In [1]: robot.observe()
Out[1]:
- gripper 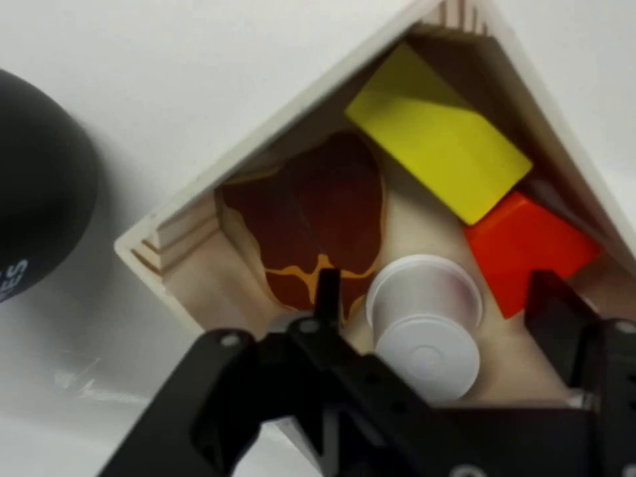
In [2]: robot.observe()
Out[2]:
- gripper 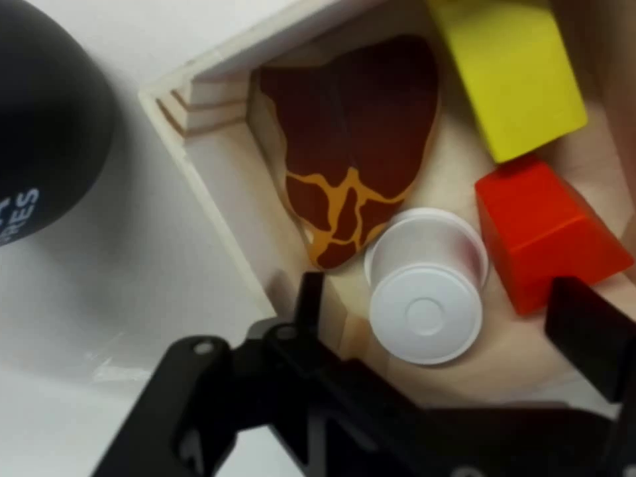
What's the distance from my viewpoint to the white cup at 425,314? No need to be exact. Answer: 16 centimetres
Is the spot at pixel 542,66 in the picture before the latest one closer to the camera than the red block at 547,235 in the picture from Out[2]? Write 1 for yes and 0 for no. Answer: 0
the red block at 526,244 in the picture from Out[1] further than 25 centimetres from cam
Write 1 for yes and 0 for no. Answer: 0
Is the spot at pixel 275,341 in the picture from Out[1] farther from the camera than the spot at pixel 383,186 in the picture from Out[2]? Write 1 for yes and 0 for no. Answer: 0
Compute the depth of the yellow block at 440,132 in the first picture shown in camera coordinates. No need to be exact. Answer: 14 centimetres
